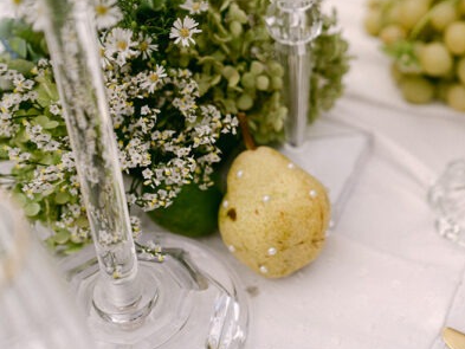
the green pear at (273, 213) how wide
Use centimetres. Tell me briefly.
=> A grasp on the green pear at (273, 213) requires a jaw opening of about 6.3 cm.
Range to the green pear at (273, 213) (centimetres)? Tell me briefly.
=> The camera is separated from the green pear at (273, 213) by 61.7 cm.
